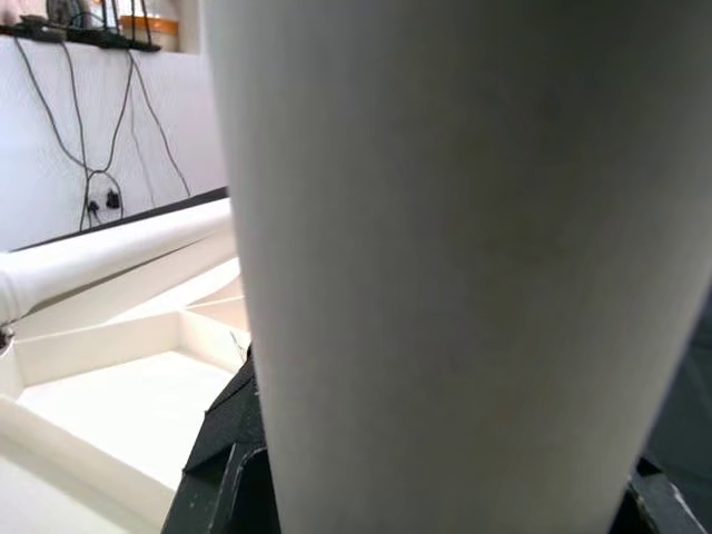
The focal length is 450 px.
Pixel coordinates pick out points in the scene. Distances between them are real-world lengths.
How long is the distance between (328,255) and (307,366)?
0.01 m

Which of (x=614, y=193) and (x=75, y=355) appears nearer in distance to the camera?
(x=614, y=193)

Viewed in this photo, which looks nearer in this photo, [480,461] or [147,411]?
[480,461]

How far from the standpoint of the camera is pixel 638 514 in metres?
0.06

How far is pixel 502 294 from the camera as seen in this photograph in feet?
0.16

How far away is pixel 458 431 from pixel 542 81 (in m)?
0.04

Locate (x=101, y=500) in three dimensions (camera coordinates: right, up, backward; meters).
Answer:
(-0.126, -0.117, -0.222)

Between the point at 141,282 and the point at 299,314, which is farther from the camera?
the point at 141,282

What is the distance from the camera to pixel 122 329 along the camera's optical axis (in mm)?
317

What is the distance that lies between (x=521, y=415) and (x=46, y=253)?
364mm

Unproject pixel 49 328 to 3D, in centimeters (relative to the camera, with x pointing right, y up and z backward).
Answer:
(-21.5, -4.6, -31.4)

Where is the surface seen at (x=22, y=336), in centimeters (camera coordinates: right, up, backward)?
(-21.9, -4.8, -29.4)

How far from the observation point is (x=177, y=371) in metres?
0.33

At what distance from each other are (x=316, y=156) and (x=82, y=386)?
0.32 m

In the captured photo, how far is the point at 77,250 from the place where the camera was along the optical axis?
34.0 cm

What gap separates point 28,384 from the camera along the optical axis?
0.28 metres

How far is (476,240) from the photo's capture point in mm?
47

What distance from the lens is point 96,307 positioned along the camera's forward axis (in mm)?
348

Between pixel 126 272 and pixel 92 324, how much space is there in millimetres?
48

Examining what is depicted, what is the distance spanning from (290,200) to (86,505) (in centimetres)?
24.1

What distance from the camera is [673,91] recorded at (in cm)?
4.4
